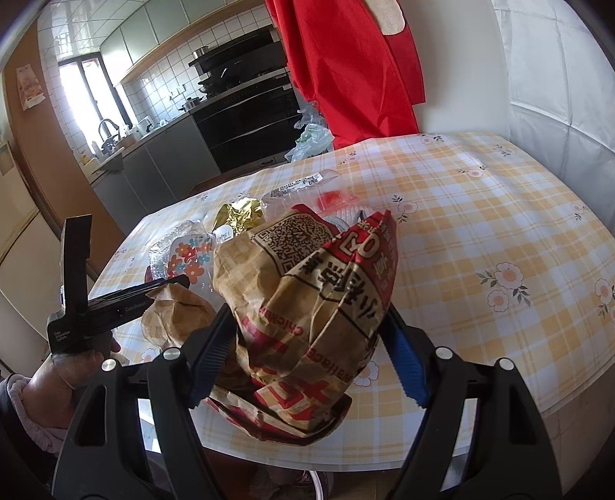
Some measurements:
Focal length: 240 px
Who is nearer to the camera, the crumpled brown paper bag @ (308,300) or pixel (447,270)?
The crumpled brown paper bag @ (308,300) sits closer.
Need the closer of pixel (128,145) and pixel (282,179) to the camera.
Should be pixel (282,179).
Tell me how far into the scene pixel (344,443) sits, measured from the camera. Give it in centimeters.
Estimated at 13.9 centimeters.
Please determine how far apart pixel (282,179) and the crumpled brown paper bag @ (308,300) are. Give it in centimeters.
It comes to 46.8 centimeters.
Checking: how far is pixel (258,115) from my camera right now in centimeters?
I'd estimate 169.3 centimeters.
